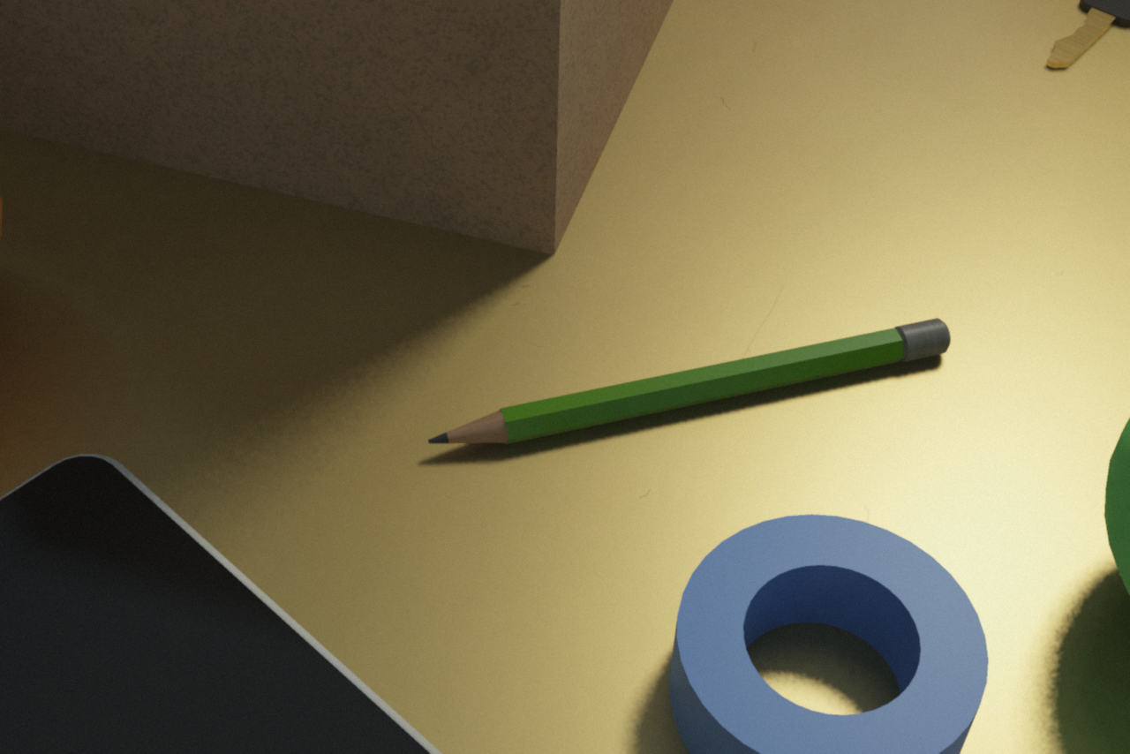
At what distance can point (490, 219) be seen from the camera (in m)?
0.374

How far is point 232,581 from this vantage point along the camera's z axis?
29.9cm

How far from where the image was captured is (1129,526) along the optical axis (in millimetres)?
279

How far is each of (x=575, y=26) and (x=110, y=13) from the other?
0.112 m

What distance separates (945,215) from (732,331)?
0.071 metres

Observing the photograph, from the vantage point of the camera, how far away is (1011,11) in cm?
45.2

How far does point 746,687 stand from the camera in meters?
0.273

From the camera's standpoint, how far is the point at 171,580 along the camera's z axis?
0.298 metres

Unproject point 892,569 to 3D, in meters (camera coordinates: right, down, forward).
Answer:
(0.061, 0.036, 0.291)

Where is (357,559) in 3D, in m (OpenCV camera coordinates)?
(-0.042, 0.037, 0.313)

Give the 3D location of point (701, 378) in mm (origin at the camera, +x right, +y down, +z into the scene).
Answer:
(30, 0, 338)

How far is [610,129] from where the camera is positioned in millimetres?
406

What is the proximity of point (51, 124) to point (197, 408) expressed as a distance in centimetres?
10.5

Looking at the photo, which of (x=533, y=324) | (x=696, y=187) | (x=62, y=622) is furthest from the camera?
(x=696, y=187)

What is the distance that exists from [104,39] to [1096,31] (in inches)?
10.71

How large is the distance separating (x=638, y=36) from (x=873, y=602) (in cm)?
18.4

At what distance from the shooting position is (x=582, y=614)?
305 mm

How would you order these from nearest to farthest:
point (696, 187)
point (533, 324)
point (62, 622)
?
point (62, 622) < point (533, 324) < point (696, 187)

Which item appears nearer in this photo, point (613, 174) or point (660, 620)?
point (660, 620)

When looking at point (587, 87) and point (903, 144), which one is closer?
point (587, 87)

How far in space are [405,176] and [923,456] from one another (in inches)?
5.44

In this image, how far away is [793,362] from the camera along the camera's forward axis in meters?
0.342

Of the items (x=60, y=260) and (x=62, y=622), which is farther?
(x=60, y=260)
